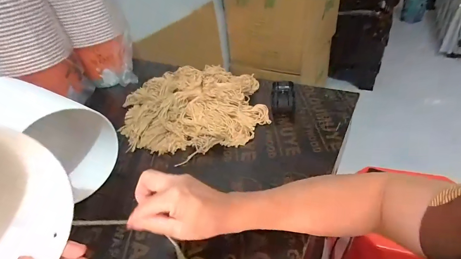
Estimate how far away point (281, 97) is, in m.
0.60
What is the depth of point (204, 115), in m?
0.56
